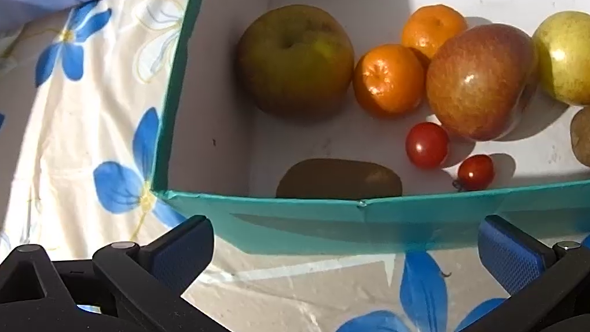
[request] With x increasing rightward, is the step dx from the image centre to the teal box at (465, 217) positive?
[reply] Yes.
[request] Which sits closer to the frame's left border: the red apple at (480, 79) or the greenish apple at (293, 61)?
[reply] The greenish apple.
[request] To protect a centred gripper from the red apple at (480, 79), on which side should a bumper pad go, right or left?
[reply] Right.
